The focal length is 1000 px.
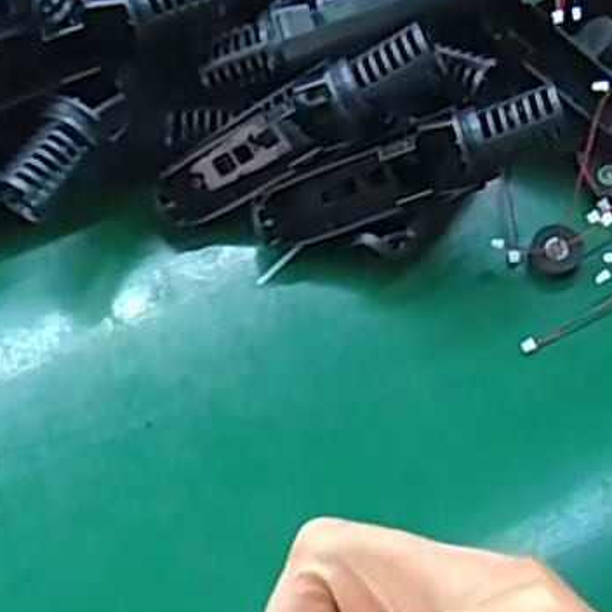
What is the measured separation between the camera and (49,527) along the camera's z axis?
35.5 centimetres

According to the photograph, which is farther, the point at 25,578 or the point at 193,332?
the point at 193,332

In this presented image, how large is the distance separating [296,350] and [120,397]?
6.7cm

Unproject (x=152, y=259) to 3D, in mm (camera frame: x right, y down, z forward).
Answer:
(-61, -19, 406)

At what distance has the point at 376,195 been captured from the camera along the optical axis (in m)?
0.389

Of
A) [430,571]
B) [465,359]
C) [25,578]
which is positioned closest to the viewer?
[430,571]

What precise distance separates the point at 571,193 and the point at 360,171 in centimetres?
8.8

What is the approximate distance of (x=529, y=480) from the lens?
0.367m

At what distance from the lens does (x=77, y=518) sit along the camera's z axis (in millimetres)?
356

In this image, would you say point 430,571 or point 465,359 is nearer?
point 430,571

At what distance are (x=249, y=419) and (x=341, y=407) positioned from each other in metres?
0.034

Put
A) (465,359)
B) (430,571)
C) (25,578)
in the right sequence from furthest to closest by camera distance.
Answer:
(465,359) → (25,578) → (430,571)

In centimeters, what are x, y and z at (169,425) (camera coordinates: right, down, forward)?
(-4.9, 4.3, 37.2)

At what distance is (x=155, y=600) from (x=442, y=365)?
132 millimetres

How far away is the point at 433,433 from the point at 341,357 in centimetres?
4.5

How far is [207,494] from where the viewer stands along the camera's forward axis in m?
0.359

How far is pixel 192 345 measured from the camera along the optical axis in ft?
1.268

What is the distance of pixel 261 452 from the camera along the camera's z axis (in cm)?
36.7

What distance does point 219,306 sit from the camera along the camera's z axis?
393 millimetres

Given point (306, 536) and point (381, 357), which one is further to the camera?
point (381, 357)

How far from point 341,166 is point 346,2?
6.1 centimetres

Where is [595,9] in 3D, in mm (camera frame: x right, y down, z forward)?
(128, -131, 431)

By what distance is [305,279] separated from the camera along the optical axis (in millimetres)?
397
